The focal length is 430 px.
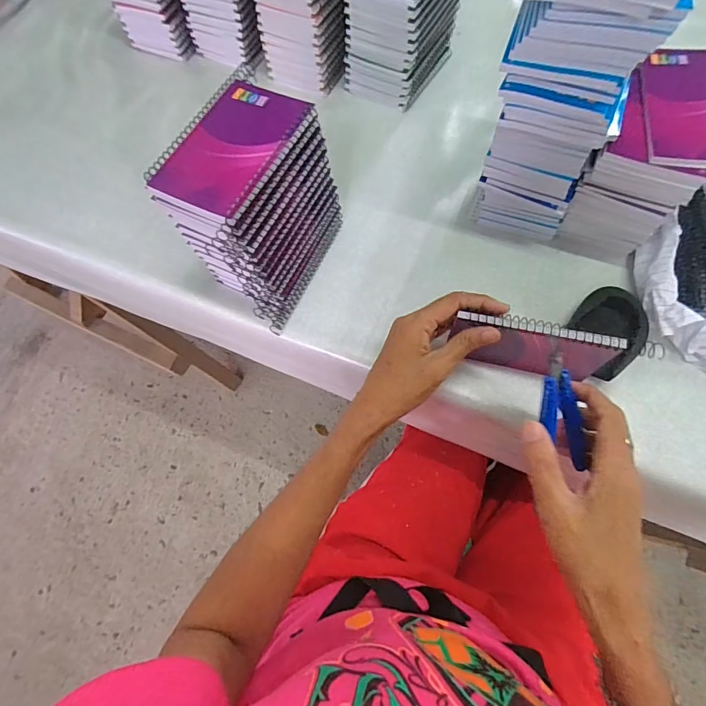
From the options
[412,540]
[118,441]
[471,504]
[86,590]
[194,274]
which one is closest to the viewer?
[194,274]

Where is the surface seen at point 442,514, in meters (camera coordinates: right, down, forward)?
(0.111, 0.200, 0.538)

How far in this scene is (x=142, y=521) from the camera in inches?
43.26

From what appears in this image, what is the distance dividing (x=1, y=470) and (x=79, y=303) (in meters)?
0.49

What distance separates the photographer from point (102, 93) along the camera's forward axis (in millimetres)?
596

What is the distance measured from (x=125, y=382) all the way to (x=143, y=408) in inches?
3.79

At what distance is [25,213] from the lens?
20.19 inches

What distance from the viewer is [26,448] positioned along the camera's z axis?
1.15 meters

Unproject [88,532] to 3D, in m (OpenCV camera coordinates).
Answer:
(-0.658, 0.445, 1.086)

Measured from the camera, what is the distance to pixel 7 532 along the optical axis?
3.516 feet

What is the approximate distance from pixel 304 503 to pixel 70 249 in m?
0.40

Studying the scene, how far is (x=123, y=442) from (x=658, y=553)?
1364 millimetres

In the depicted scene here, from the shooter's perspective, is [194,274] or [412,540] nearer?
[194,274]

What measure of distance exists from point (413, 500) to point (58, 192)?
580 mm

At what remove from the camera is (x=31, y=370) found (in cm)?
123.7

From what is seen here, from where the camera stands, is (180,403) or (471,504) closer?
(471,504)

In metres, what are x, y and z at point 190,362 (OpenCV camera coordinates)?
(-0.426, 0.024, 1.129)

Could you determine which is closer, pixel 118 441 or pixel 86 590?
pixel 86 590

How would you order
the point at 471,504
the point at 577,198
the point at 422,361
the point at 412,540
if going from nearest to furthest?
1. the point at 422,361
2. the point at 577,198
3. the point at 412,540
4. the point at 471,504

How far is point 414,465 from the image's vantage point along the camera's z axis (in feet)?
1.90

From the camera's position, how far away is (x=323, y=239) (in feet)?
1.49

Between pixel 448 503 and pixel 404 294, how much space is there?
0.28m

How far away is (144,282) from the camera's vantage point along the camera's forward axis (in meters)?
0.48
